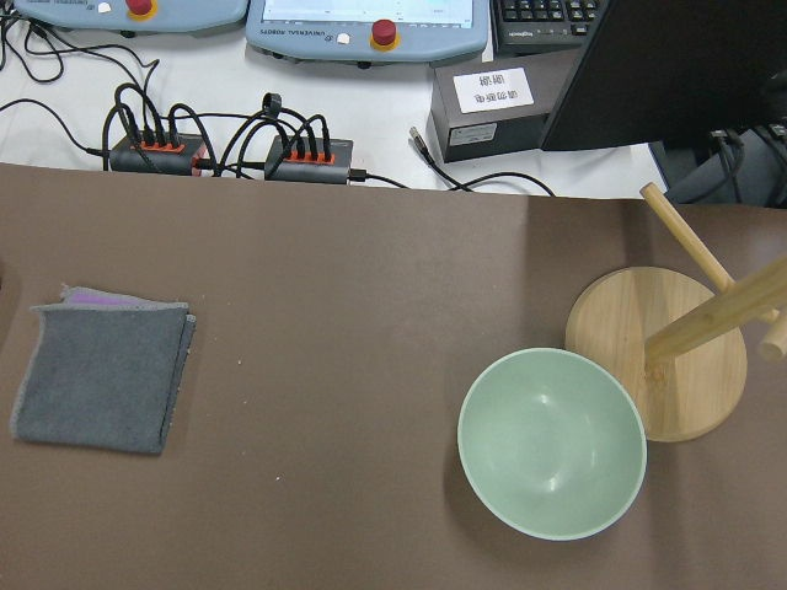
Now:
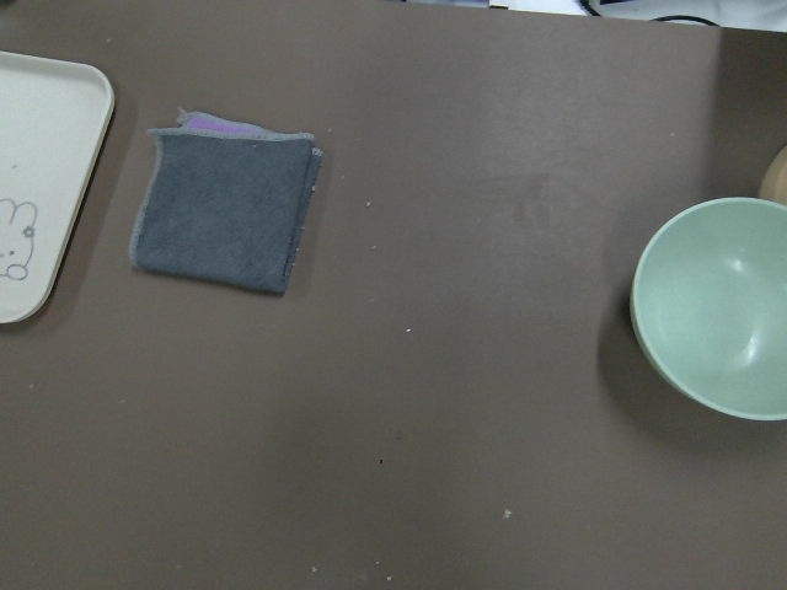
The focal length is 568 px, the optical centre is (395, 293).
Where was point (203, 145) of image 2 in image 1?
[84, 318]
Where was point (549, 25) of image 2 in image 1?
[389, 198]
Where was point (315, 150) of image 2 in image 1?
[189, 317]
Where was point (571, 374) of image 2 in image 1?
[422, 506]
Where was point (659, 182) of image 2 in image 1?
[486, 328]
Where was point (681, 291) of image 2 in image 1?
[506, 425]
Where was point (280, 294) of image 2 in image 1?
[158, 454]
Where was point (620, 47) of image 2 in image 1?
[448, 215]
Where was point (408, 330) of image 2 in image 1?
[278, 478]
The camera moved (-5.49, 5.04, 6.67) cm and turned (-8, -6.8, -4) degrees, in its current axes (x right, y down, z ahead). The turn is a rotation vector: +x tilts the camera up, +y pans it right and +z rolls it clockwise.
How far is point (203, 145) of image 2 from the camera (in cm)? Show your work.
Same point in image 1: (84, 318)
Lens distortion: small
With the camera's turn undone = (84, 318) rotated by (8, 6.8, 4) degrees = (167, 221)
Shift in y = 221 − 145 = 76 px
Pixels from centre = 221 − 293 = -72 px
Depth = (focal length × move down − pixels from centre × move ahead) ÷ shift = (568 × 5.04 − (-72) × 6.67) ÷ 76 = (2862.72 − (-480.24)) ÷ 76 = 3342.96 ÷ 76 = 44.0 cm
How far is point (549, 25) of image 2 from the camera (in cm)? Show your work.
Same point in image 1: (389, 198)
Lens distortion: small
With the camera's turn undone = (389, 198) rotated by (8, 6.8, 4) degrees = (467, 115)
Shift in y = 115 − 25 = 90 px
Pixels from centre = 115 − 293 = -178 px
Depth = (focal length × move down − pixels from centre × move ahead) ÷ shift = (568 × 5.04 − (-178) × 6.67) ÷ 90 = (2862.72 − (-1187.26)) ÷ 90 = 4049.98 ÷ 90 = 45.0 cm
